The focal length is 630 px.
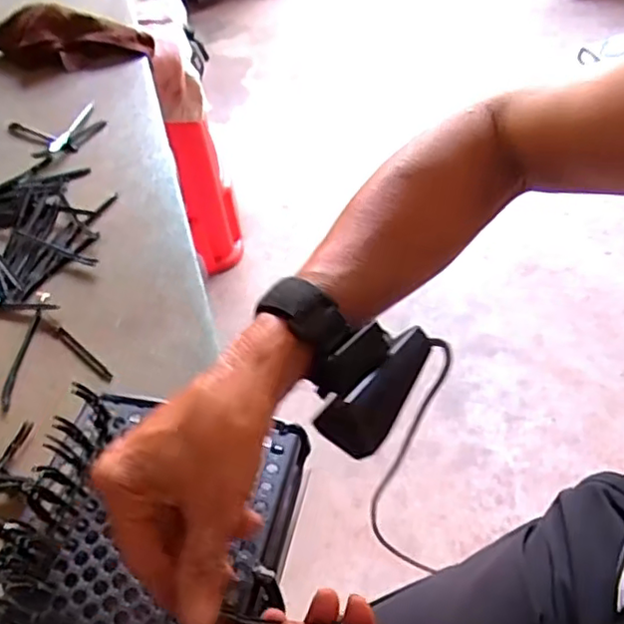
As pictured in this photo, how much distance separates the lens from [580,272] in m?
1.262

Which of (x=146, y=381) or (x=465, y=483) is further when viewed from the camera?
(x=465, y=483)

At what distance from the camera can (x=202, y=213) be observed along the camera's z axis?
4.105 feet

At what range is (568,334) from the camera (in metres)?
1.216

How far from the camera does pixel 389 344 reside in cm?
31.2

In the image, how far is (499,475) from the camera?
1060 millimetres

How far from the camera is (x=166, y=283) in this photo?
57.6 centimetres

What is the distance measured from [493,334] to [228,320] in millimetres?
522

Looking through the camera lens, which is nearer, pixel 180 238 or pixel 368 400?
pixel 368 400

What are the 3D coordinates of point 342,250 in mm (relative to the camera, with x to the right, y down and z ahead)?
(16, -32, 326)

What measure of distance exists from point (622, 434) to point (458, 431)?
29.7 cm

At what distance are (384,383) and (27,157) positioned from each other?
538mm

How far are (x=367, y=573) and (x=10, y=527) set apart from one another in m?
0.709

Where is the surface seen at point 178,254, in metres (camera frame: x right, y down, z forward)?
(-0.123, -0.053, 0.593)

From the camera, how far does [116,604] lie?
340mm

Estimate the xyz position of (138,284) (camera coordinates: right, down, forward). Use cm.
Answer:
(-15.6, -2.5, 57.5)

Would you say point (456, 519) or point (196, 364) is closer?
point (196, 364)

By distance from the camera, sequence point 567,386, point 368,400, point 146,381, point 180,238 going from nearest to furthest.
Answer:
point 368,400 → point 146,381 → point 180,238 → point 567,386

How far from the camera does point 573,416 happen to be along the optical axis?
3.677 ft

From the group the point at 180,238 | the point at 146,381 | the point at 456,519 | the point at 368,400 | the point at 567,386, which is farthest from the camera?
the point at 567,386

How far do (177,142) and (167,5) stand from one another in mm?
219

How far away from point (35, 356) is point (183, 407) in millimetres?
295

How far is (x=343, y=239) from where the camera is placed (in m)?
0.330
